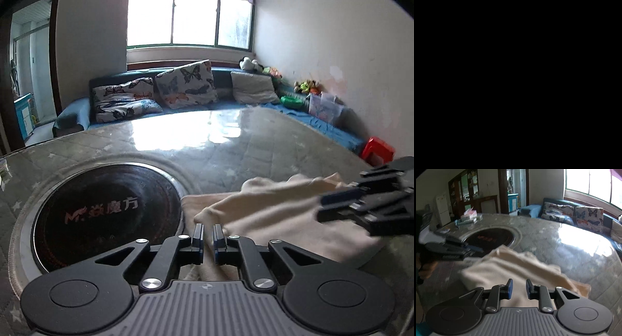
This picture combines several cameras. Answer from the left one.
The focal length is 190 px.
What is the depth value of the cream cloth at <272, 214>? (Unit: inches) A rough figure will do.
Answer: approximately 8 in
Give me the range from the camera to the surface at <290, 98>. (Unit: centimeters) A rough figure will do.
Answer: approximately 199 cm
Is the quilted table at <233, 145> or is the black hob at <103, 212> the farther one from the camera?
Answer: the quilted table
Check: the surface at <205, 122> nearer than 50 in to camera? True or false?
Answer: true
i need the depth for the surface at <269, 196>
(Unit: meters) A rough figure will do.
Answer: approximately 0.24 m
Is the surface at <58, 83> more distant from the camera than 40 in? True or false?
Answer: true
